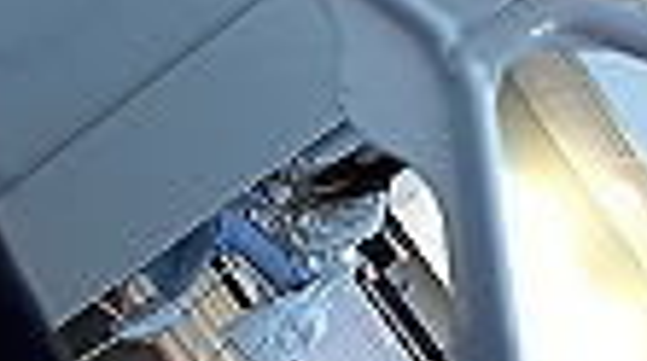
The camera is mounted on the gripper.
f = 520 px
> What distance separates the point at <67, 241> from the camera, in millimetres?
396mm
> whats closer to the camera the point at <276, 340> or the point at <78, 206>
the point at <78, 206>
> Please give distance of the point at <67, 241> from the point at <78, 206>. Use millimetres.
31mm
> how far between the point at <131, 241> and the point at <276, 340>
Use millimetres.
1883mm
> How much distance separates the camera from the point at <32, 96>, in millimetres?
364mm
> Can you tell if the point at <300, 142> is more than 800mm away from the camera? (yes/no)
no
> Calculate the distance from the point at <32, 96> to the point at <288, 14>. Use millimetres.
188mm
